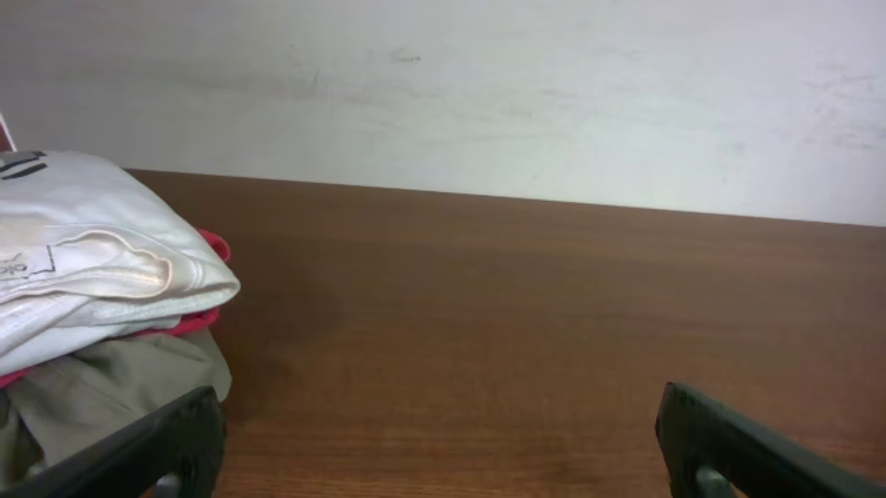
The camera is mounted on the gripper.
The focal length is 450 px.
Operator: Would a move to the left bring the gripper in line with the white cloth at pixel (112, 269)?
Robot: Yep
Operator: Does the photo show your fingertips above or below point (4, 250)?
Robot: Below
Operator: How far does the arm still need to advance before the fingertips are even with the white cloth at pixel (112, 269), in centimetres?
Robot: 14.5 centimetres
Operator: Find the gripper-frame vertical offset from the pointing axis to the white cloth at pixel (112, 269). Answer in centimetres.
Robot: 4.5 centimetres down
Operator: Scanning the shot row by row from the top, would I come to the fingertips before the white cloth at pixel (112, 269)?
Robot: Nope
